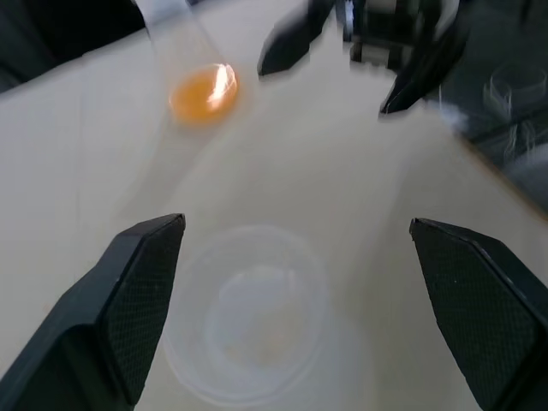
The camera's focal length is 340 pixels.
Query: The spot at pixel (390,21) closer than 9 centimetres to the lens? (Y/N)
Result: N
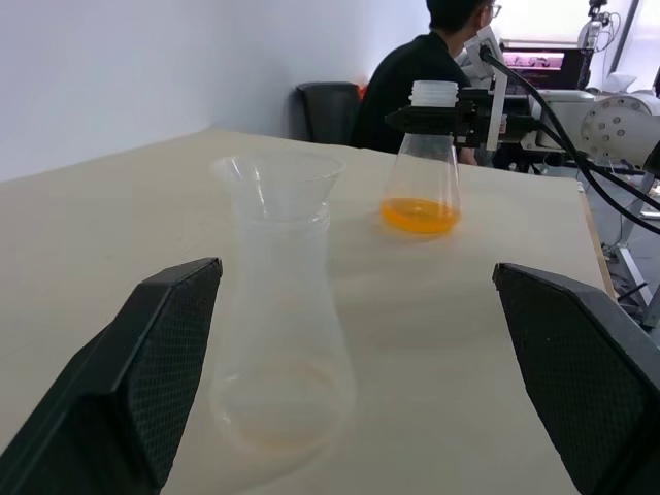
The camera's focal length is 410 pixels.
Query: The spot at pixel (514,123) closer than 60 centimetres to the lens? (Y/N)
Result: Y
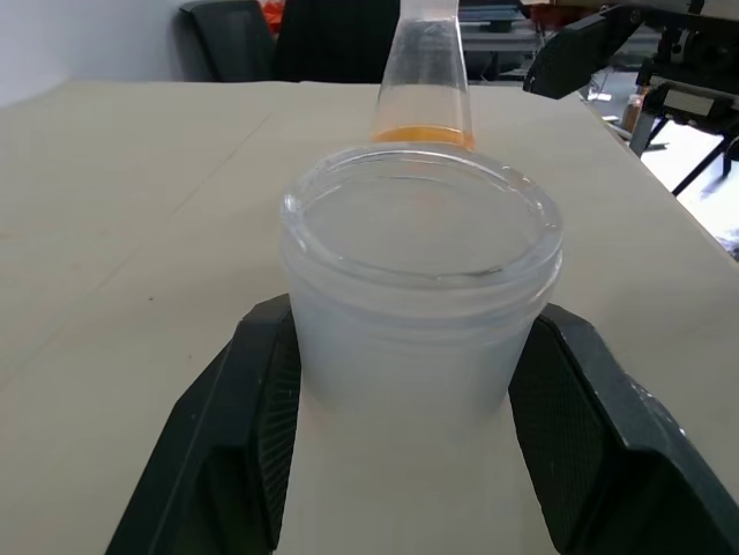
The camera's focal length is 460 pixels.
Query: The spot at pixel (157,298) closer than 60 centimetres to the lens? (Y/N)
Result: Y
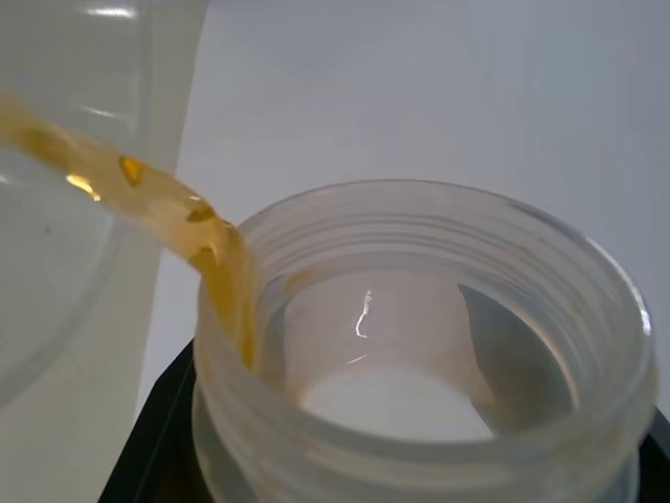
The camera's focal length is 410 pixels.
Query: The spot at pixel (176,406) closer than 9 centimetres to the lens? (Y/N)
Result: Y
